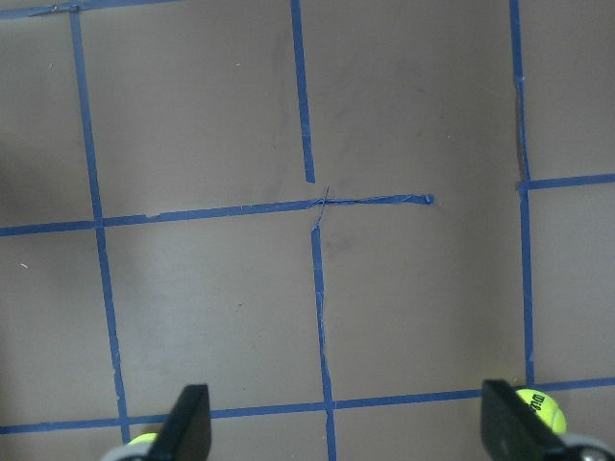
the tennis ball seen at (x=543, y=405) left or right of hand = Right.
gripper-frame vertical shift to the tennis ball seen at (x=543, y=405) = Down 16 cm.
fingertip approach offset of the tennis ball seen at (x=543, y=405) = 31 cm.
